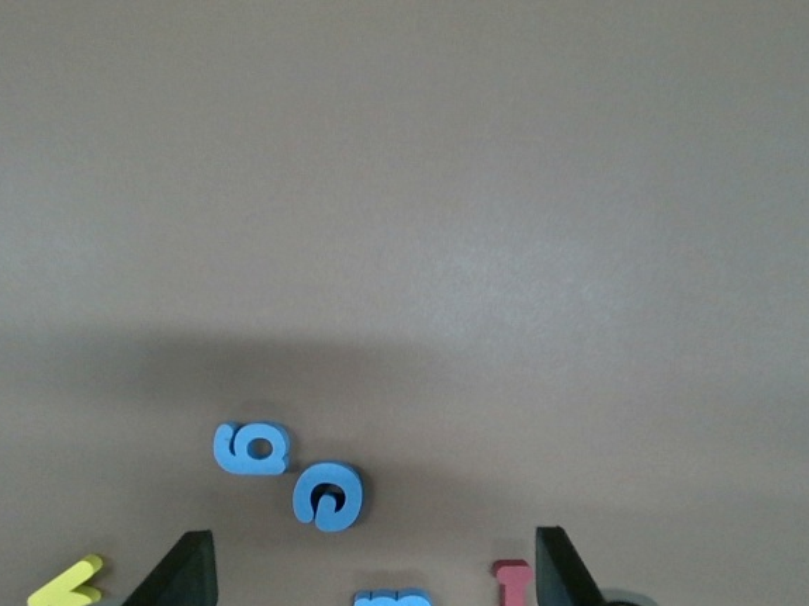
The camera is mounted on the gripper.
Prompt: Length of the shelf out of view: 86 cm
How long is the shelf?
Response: The shelf is 86 cm long.

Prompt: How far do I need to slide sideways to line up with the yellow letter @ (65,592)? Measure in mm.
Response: left: 146

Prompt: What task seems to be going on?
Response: Picking up or arranging toy letters

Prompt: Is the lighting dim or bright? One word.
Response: Dim

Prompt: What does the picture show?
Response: A few colourful letter-shaped pieces lie on a plain grey-beige surface, with two dark gripper fingers at the bottom edge.

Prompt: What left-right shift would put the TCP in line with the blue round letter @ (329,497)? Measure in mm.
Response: left: 26

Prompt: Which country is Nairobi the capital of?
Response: Nairobi is the capital of Kenya.

